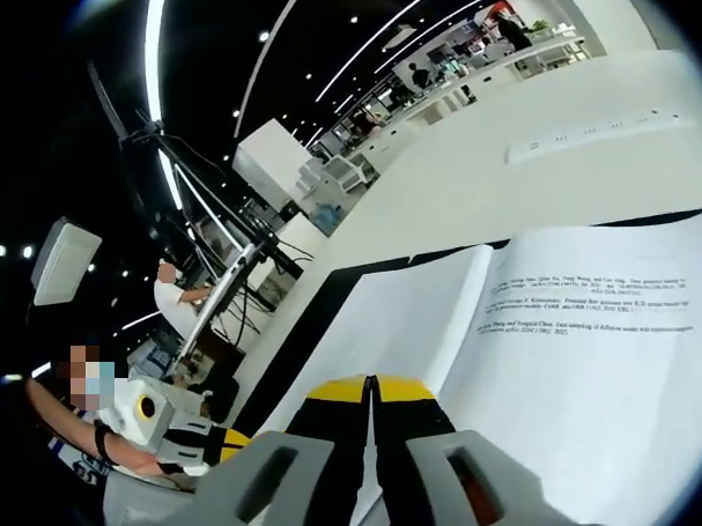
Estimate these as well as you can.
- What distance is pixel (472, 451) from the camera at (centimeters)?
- 4.7 centimeters.
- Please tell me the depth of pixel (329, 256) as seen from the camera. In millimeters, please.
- 497 millimeters.
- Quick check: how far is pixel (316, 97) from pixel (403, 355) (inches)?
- 225.4 inches.
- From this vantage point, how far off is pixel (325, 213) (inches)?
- 152.8 inches.
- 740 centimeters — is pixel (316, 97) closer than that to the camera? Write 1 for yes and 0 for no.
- 1
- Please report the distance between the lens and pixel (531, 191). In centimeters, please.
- 17.5 centimeters.
